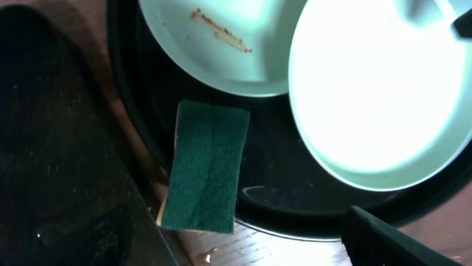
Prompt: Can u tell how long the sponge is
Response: approx. 8.6 cm

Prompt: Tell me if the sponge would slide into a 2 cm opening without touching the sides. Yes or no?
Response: no

